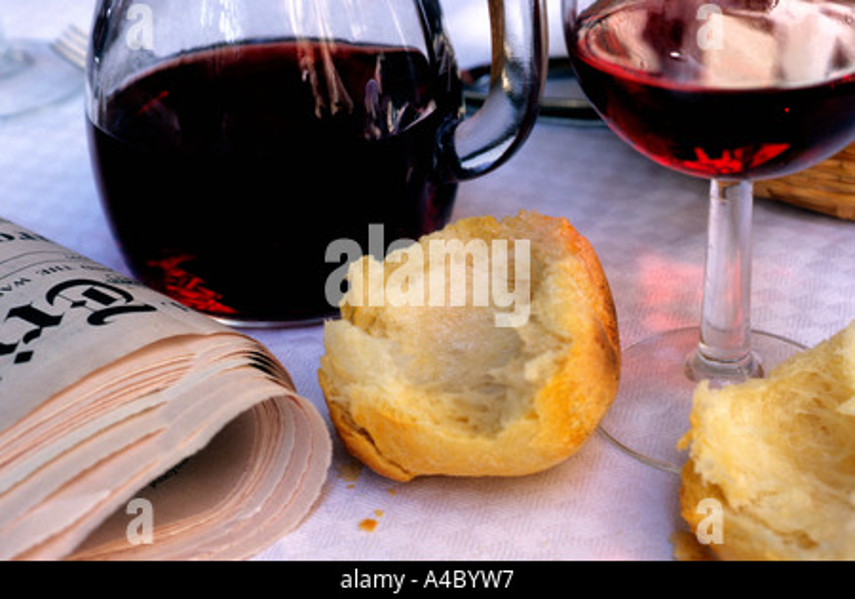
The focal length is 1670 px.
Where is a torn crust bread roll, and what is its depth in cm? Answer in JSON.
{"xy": [475, 354], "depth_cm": 47.0}
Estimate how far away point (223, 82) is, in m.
0.507
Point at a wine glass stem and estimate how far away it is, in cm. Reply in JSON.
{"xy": [728, 288], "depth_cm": 49.2}
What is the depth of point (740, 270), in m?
0.490
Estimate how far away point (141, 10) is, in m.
0.521
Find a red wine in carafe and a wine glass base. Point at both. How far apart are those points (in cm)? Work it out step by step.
Red wine in carafe: at (270, 170), depth ~ 49.8 cm
Wine glass base: at (669, 394), depth ~ 49.7 cm
Difference in the image plane ~ 13.6 cm
Depth difference = 49.8 - 49.7 = 0.1 cm
Total distance = sqrt(difference in the image plane**2 + depth difference**2) = sqrt(13.6**2 + 0.1**2) = 13.6 cm
